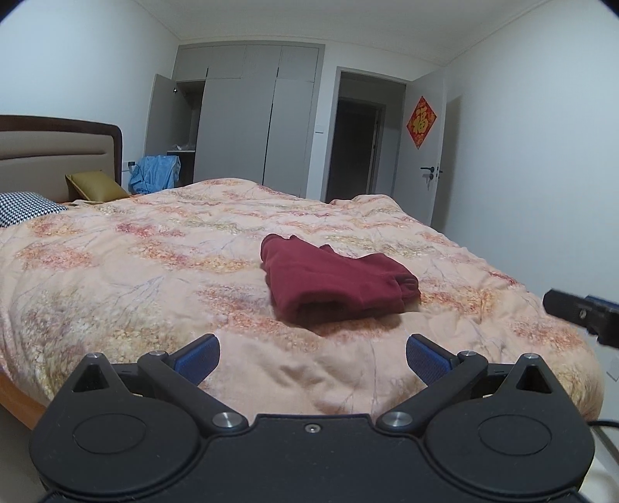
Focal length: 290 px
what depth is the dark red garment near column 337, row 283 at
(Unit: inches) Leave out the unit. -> 15.6
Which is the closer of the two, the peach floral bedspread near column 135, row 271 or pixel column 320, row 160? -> peach floral bedspread near column 135, row 271
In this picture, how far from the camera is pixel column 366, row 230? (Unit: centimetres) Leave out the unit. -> 105.2
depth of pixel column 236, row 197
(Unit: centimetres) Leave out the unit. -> 162.3
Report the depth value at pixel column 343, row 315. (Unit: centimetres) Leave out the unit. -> 39.5
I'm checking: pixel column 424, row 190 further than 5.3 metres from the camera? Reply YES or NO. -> NO
